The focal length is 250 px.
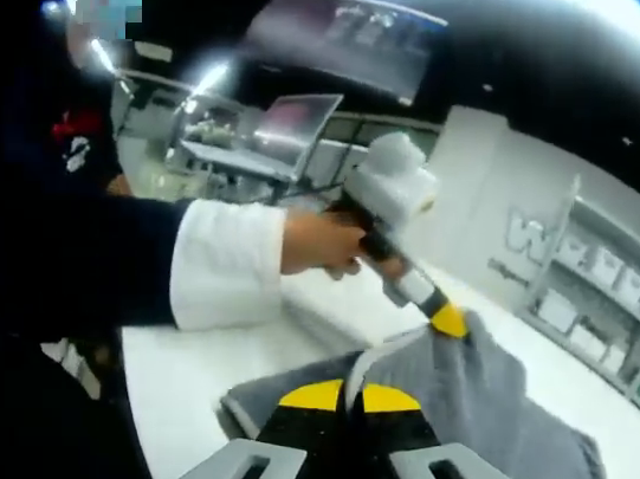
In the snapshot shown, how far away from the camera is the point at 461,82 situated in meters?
2.231

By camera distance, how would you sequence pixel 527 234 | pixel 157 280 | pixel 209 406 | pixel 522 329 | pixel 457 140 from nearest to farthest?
pixel 209 406, pixel 157 280, pixel 522 329, pixel 527 234, pixel 457 140

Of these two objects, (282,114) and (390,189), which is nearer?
(390,189)

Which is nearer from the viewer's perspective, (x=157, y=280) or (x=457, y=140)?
(x=157, y=280)

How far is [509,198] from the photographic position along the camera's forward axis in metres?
2.138

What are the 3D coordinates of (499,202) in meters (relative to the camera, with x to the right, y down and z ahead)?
(1.920, -0.457, 2.207)

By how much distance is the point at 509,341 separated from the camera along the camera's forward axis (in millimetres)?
450

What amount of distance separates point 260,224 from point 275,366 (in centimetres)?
11.0

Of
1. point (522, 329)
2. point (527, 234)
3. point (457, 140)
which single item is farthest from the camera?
point (457, 140)

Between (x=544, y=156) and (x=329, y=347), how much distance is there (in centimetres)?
312.0

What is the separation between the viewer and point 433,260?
8.322 ft

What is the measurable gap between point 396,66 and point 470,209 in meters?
2.255

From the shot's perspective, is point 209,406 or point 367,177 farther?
point 367,177

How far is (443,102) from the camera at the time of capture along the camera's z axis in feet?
9.117

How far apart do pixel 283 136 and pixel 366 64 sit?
30.5cm

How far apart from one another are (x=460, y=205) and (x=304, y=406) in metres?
2.768

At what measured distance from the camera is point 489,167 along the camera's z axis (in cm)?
217.4

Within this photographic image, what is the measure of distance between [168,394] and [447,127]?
10.639 ft

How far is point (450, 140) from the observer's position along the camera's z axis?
8.197ft

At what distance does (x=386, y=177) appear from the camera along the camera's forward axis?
0.200 metres

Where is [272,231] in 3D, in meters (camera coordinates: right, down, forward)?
(-0.035, -0.006, 0.184)

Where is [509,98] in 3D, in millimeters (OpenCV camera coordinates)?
(2062, -1704, 1921)

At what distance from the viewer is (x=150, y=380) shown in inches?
4.43
